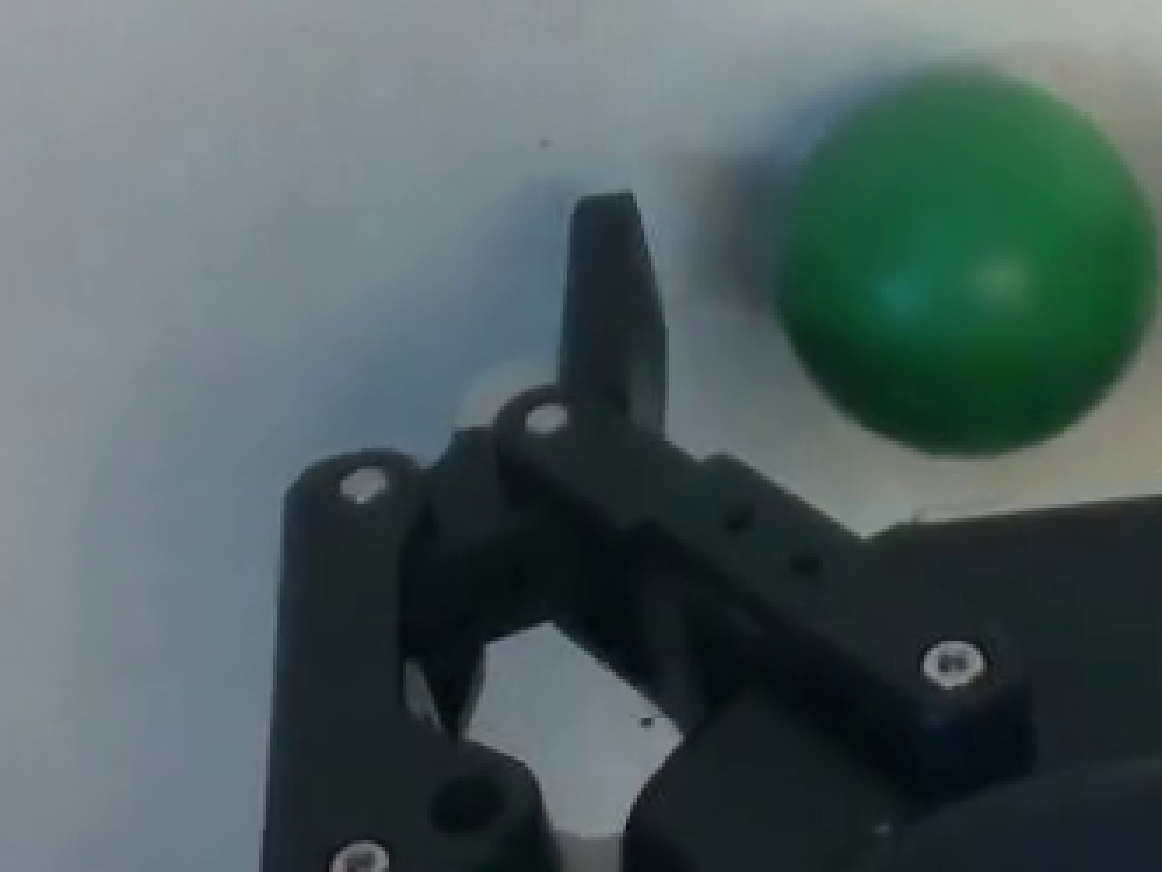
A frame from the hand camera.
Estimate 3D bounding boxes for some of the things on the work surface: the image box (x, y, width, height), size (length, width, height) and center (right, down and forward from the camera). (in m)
green ball: [777, 74, 381, 381], [0.037, 0.036, 0.044], [0.043, -0.025, 0.237] m

